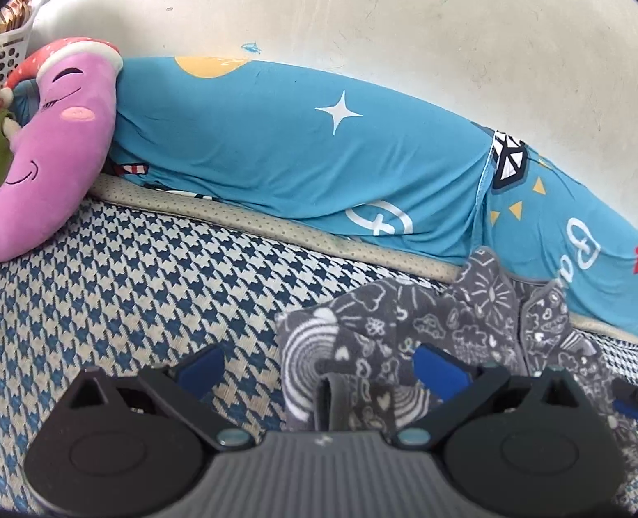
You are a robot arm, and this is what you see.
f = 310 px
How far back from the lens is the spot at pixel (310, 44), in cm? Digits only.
33.7
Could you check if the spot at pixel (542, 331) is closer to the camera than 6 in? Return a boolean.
false
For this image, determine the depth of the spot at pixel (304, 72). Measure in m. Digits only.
0.306
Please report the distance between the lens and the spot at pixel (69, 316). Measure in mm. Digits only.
196
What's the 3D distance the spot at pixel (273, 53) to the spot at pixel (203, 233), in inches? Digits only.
10.5
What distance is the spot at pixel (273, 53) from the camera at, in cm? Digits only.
35.1
